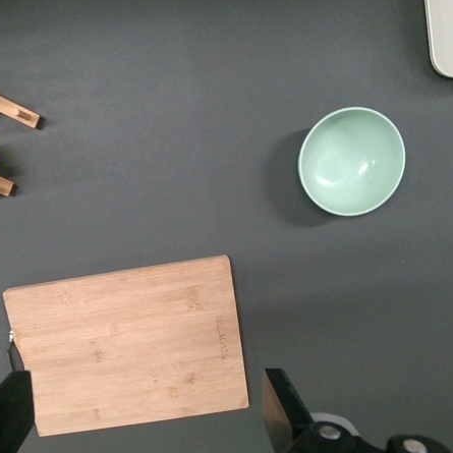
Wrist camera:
Prompt: Suppose the picture is shown in a mirror. Does the wooden cutting board at (x=128, y=347) then appear on the left?
Response: no

Prompt: Where, right or left, would the mint-green bowl at (x=352, y=155) be in a left-right mirrored copy of the picture?
Response: left

Prompt: If every pixel's y were replaced by height minus y, which side would the wooden cutting board at (x=128, y=347) land on, left or right?
Response: left

